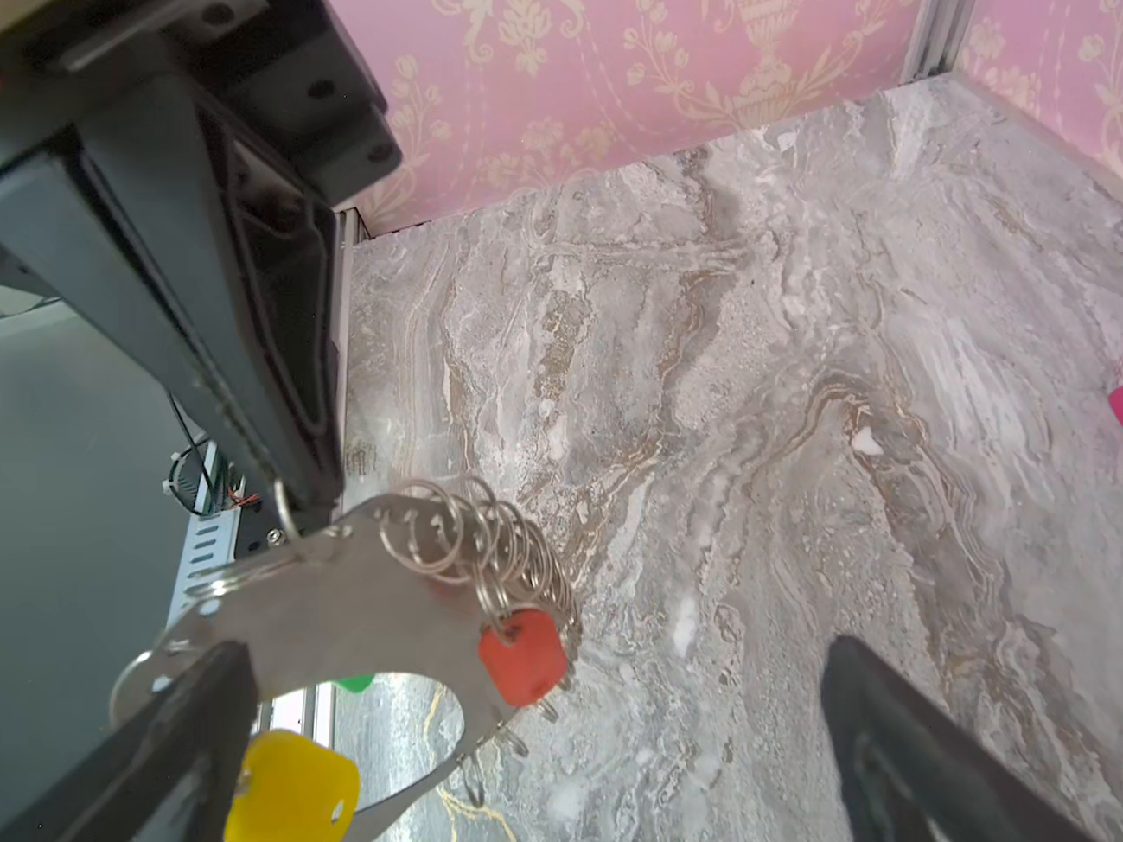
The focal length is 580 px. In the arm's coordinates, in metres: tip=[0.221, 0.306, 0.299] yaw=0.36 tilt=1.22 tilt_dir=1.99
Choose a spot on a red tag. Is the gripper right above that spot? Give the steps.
Red tag: at (523, 664)
Spot straight below the gripper: (612, 839)
Gap right in the picture ≈ -0.011 m
Gap up in the picture ≈ 0.021 m
Picture right, in the arm's axes = (cos(yaw), sin(yaw)) = (cos(0.36), sin(0.36)) = (0.936, 0.352)
Picture up, in the arm's axes = (-sin(yaw), cos(yaw)) = (-0.352, 0.936)
Move = gap right · picture right + gap up · picture up = -0.011 · (0.936, 0.352) + 0.021 · (-0.352, 0.936) = (-0.018, 0.016) m
Goal = tip + move = (0.221, 0.306) + (-0.018, 0.016) = (0.203, 0.322) m
Length of the move = √((-0.018)² + 0.016²) = 0.024 m
Lined up (within 0.02 m)? 0.024 ≥ 0.02, so no
